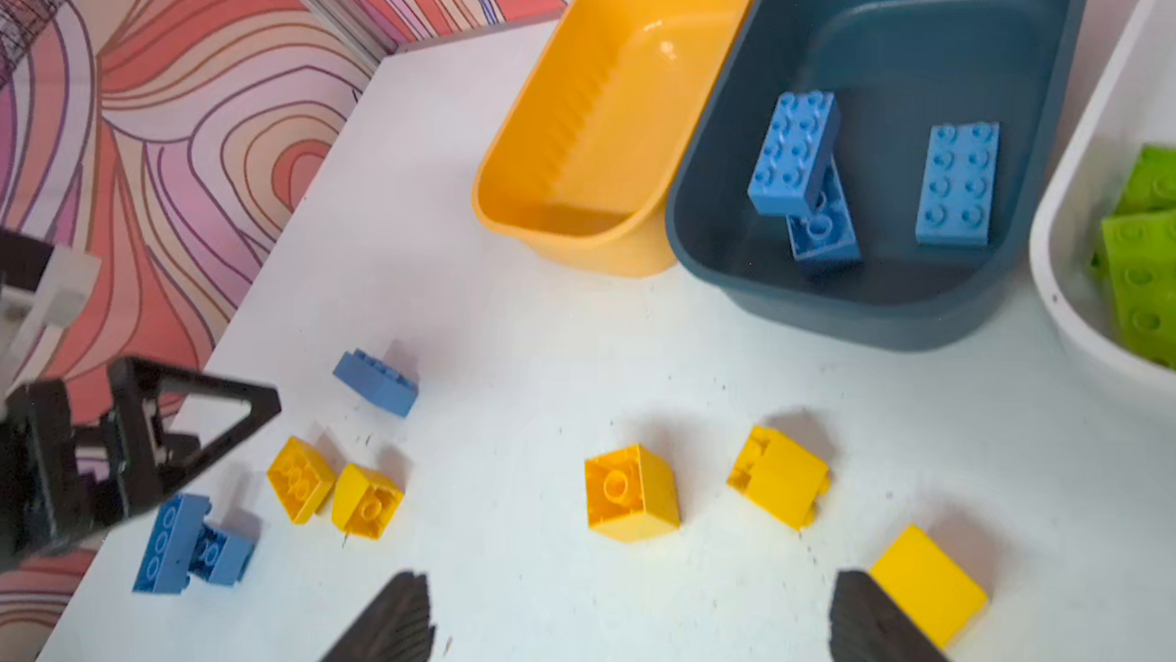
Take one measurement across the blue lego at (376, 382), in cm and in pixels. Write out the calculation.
Actual size ~ 6.7 cm
Endpoints: (340, 359), (412, 405)
Size in pixels = sqrt((412 - 340)**2 + (405 - 359)**2) = 85 px
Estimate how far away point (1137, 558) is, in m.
0.220
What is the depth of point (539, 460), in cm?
36.9
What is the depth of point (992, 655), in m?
0.227
